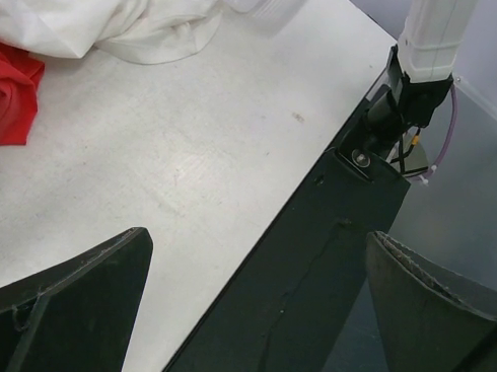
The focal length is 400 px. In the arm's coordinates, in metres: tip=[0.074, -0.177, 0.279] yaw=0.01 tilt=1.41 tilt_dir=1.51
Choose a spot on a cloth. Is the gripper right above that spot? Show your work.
Cloth: at (47, 0)
Spot straight below the gripper: (149, 341)
Error right in the image ≈ -0.166 m
Error up in the image ≈ 0.313 m
Image right, in the arm's axes = (cos(yaw), sin(yaw)) = (cos(0.01), sin(0.01)) = (1.000, 0.010)
Image up, in the arm's axes = (-sin(yaw), cos(yaw)) = (-0.010, 1.000)
Move = error right · image right + error up · image up = -0.166 · (1.000, 0.010) + 0.313 · (-0.010, 1.000) = (-0.169, 0.311) m
New position = tip + move = (0.074, -0.177) + (-0.169, 0.311) = (-0.095, 0.134) m
Distance to move = √((-0.169)² + 0.311²) = 0.354 m
Lined up (within 0.02 m)? 0.354 ≥ 0.02, so no
